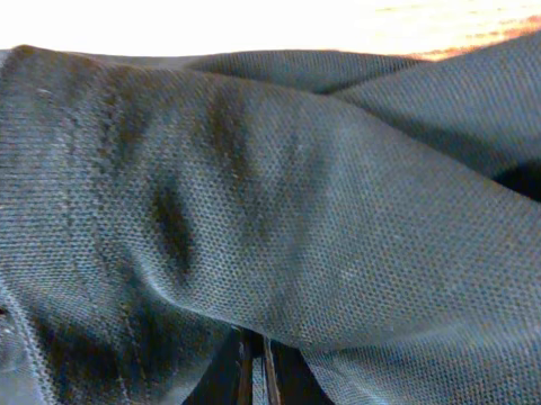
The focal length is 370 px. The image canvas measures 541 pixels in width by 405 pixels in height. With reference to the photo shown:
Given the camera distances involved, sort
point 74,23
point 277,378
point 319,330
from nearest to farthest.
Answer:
point 277,378, point 319,330, point 74,23

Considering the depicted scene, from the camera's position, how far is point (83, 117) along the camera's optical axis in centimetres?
8.0

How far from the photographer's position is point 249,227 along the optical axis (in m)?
0.082

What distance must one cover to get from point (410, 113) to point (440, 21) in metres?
0.026

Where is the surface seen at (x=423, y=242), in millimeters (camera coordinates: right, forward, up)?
(32, 78, -9)

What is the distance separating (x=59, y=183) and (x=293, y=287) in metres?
0.057

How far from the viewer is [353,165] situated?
0.084 metres

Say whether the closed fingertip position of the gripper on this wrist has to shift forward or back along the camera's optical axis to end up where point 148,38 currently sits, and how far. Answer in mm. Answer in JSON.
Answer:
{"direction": "forward", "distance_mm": 21}

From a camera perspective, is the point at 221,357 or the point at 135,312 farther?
the point at 135,312

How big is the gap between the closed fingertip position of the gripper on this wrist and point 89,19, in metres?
0.115

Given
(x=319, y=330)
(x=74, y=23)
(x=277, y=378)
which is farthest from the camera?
(x=74, y=23)

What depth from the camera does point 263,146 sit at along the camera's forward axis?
3.36 inches

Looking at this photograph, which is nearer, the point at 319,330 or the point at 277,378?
the point at 277,378

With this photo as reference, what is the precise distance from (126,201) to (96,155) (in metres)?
0.012

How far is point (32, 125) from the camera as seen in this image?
79 mm

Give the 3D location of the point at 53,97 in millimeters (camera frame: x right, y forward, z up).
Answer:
(-49, 82, 24)

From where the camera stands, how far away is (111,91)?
85 mm

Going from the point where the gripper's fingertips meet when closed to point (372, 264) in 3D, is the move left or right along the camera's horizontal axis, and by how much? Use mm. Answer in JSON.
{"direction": "right", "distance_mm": 24}

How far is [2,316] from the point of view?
10.7 centimetres

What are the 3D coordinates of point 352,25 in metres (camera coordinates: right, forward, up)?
(0.022, 0.098, 0.047)

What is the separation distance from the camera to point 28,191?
79mm

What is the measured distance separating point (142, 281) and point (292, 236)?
37mm

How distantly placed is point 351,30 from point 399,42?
1.3cm

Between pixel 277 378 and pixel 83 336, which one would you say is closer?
pixel 277 378

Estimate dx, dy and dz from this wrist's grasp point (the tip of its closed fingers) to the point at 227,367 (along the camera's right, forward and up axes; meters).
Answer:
(-0.006, -0.029, 0.005)

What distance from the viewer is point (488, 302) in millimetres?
76

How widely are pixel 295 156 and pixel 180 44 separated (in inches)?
2.30
